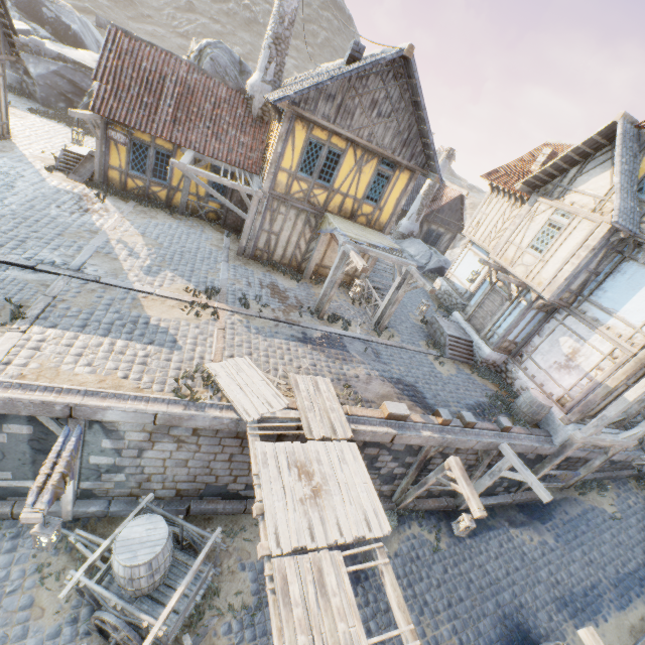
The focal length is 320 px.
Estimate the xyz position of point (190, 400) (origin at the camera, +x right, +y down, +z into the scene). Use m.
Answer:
(-2.87, 1.70, 7.04)

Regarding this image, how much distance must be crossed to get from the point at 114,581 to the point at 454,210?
28.6 meters

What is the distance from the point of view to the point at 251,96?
48.0 ft

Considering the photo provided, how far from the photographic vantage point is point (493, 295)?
14.7m

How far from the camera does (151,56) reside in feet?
43.6

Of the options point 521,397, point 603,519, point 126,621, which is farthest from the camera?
point 603,519

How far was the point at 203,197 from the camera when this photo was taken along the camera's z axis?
15172 mm

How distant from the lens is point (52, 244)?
9648 millimetres

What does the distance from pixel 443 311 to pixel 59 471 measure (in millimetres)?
18017

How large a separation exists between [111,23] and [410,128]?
41.0 ft

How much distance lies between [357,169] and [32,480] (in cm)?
1349

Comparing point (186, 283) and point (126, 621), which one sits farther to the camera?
point (186, 283)

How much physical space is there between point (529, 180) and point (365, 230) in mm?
7345

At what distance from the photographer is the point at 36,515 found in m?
4.81

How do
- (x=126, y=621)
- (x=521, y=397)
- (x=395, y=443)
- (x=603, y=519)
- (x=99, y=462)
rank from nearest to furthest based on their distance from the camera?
(x=126, y=621) → (x=99, y=462) → (x=395, y=443) → (x=521, y=397) → (x=603, y=519)

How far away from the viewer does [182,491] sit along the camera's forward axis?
804cm

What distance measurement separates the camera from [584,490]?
14008 millimetres

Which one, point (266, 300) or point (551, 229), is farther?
point (551, 229)

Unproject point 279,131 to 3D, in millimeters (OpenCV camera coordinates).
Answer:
(-1550, -6912, 11672)

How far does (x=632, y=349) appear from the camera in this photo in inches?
410

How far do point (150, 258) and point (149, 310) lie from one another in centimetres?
309

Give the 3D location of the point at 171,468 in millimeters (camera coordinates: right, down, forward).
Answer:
(-3562, 3443, 7625)
